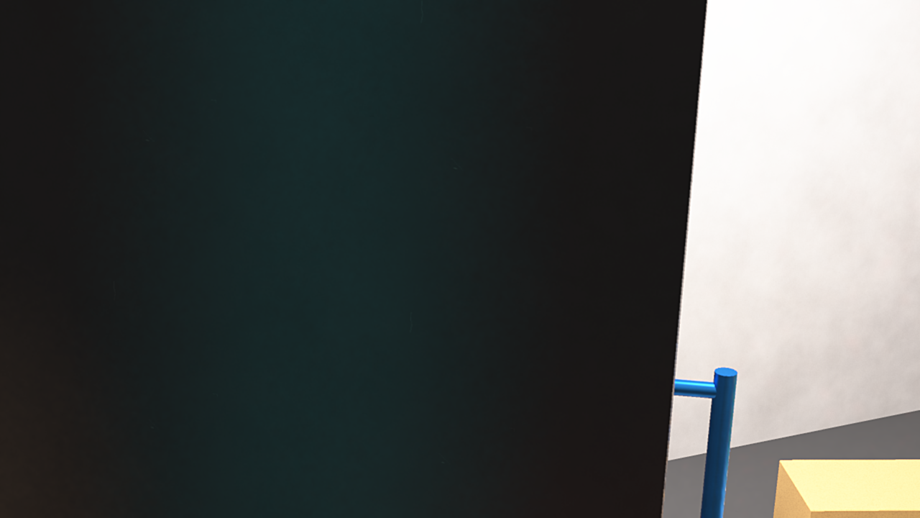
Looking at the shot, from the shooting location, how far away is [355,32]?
536mm

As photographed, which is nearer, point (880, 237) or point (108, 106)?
point (108, 106)

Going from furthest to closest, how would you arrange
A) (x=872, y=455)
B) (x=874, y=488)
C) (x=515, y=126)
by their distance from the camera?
(x=872, y=455), (x=874, y=488), (x=515, y=126)

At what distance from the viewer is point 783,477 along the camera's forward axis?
4.615 feet

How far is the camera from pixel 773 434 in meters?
1.62

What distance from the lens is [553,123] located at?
1.749 ft

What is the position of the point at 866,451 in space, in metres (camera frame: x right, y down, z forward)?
(0.380, 0.180, 1.601)

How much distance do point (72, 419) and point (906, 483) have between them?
36.96 inches

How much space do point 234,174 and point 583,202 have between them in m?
0.12

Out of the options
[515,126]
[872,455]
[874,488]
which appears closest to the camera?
[515,126]

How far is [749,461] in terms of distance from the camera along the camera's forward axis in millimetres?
1569

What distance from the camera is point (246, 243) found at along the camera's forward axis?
1.853 ft

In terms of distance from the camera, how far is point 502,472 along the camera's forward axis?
1.882ft

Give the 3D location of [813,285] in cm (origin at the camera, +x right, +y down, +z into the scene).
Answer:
(32.6, 2.4, 158.2)

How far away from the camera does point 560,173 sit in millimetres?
538

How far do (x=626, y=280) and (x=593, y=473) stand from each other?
0.225 ft

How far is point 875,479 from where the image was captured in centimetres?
138.9

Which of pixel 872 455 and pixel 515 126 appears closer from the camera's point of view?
pixel 515 126

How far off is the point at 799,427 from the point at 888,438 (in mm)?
85

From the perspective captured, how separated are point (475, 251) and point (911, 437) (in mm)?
1179

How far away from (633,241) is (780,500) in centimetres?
92.0

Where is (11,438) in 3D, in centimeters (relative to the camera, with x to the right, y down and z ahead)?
(-15.9, 6.3, 60.5)

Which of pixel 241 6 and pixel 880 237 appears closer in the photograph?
pixel 241 6
